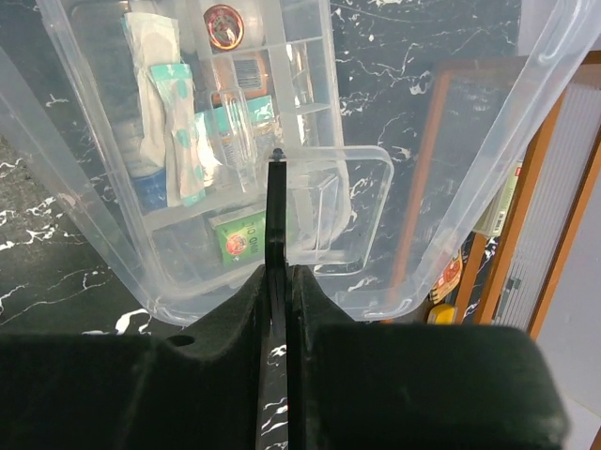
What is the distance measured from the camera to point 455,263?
58.3cm

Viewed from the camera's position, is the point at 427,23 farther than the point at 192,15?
Yes

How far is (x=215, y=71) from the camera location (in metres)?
0.22

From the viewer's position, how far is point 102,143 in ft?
0.67

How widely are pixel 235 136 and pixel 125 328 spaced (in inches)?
10.05

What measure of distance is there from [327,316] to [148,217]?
17.7cm

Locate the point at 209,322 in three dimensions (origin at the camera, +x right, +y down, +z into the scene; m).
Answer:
(-0.021, 0.022, 0.085)

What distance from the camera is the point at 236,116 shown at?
23.0cm

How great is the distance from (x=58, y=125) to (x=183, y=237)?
0.509ft

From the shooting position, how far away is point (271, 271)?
12.6cm

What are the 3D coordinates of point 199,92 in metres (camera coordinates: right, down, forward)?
(-0.063, -0.084, 0.227)

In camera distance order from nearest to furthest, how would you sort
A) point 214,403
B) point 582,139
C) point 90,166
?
point 214,403
point 90,166
point 582,139

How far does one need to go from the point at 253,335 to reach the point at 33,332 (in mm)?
352

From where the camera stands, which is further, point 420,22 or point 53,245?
point 420,22

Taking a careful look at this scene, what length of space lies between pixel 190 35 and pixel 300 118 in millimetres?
83

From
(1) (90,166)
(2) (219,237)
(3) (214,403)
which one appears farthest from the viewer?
(1) (90,166)

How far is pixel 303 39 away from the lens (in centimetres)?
23.4

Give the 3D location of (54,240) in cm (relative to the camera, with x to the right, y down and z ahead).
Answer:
(-21.5, 1.0, 31.9)

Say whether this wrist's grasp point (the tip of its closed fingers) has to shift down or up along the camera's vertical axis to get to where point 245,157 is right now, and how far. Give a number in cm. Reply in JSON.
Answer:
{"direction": "up", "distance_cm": 6.3}

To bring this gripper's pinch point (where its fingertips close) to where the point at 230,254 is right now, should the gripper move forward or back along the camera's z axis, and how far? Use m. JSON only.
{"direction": "forward", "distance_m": 0.114}

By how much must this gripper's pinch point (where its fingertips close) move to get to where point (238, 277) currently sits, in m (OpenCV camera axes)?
(-0.038, 0.019, 0.124)

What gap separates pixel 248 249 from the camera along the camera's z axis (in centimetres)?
26.9

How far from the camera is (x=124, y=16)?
0.647ft

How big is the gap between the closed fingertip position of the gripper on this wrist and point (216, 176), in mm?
118

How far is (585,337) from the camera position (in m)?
0.62

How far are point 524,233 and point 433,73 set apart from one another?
22.2 cm

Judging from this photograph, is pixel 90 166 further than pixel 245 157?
Yes
